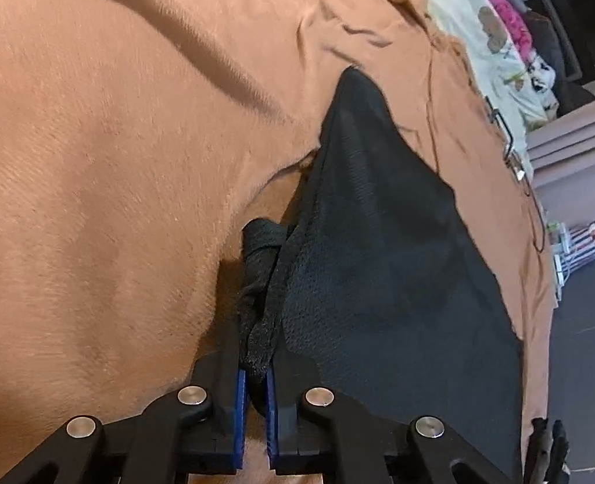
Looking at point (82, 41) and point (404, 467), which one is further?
point (82, 41)

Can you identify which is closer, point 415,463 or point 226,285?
point 415,463

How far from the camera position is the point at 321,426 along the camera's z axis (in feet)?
0.236

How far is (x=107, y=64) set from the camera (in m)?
0.122

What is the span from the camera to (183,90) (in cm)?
14.8

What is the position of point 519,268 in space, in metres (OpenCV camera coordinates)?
(0.418, 0.051, 0.578)

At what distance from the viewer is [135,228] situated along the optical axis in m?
0.117

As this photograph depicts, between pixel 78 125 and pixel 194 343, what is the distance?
92 mm

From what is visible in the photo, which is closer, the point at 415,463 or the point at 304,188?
the point at 415,463

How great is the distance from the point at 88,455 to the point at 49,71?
0.432 feet

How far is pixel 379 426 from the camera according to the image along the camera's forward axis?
0.071m

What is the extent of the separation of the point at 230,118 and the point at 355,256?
100 mm

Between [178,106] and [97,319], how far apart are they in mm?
97

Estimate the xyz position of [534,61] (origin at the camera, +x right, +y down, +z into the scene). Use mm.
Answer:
(1167, -826, 1271)

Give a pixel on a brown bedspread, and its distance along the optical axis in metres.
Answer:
[15,177], 0.088 metres

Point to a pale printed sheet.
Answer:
[504, 45]

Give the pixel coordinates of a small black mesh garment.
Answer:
(388, 248)

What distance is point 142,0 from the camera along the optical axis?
141 mm

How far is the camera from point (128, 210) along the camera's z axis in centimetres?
11.7

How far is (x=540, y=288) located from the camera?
686 mm
